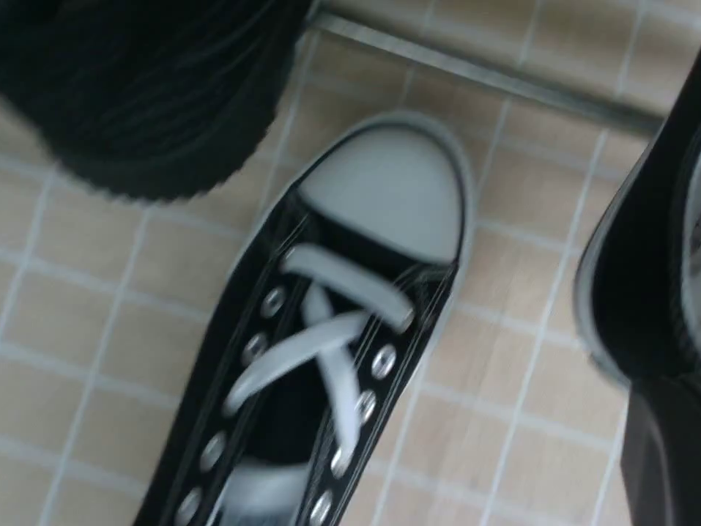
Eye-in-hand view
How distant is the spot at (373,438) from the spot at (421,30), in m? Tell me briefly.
Estimated: 0.191 m.

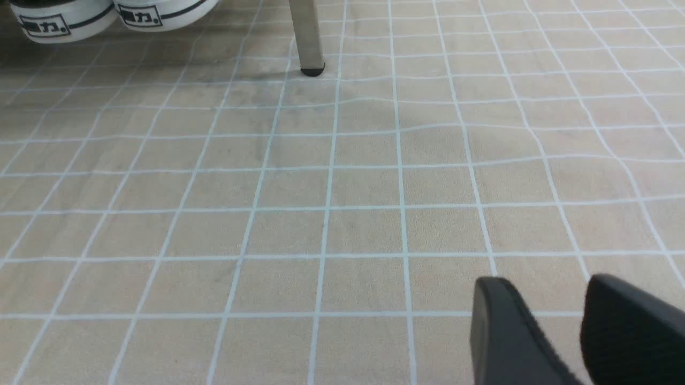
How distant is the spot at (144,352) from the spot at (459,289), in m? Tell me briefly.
Estimated: 0.165 m.

